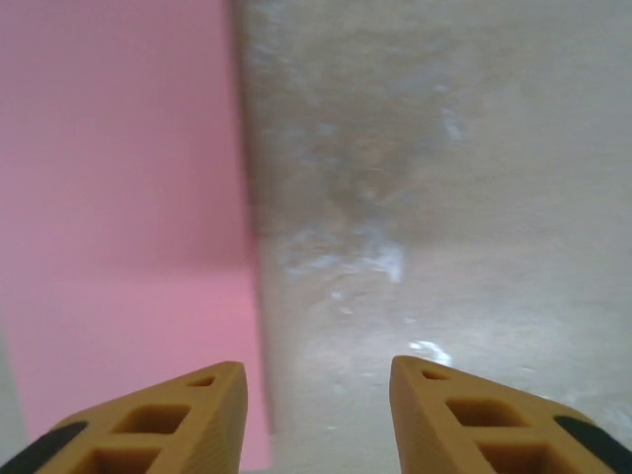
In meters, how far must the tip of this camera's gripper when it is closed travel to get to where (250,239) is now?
0.056

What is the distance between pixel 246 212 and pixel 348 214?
34mm

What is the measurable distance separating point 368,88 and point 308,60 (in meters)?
0.020

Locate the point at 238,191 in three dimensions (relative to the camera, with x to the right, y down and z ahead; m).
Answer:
(-0.025, -0.015, 0.129)

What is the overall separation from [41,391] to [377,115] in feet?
0.575

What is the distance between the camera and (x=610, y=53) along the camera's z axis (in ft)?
0.348

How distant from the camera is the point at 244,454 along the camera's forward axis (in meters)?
0.157

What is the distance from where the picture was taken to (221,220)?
0.132m

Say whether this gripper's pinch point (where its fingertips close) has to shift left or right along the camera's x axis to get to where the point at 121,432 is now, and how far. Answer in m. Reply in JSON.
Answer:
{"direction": "left", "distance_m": 0.033}

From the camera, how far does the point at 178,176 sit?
0.425 feet

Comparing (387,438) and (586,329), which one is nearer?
(586,329)

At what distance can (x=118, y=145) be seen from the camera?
13.0 cm

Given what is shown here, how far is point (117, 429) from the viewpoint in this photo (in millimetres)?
64

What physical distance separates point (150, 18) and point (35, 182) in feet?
0.233

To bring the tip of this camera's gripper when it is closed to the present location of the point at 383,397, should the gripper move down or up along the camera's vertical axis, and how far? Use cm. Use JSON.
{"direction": "down", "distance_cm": 2.6}

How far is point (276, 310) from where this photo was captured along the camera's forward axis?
13.9 cm

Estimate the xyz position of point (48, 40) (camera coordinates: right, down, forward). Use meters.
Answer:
(-0.087, -0.064, 0.125)

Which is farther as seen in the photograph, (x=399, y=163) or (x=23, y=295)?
(x=23, y=295)

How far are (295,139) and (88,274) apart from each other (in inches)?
3.65

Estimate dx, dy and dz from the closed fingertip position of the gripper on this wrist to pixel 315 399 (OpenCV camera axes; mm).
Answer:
(1, 29, 53)

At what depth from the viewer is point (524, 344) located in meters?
0.130

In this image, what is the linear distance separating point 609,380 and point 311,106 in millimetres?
136

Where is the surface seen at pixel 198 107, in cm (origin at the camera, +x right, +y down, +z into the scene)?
(-3.7, -4.1, 12.5)

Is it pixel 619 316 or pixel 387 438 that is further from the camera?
pixel 387 438

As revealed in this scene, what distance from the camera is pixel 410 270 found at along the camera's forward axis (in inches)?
5.08
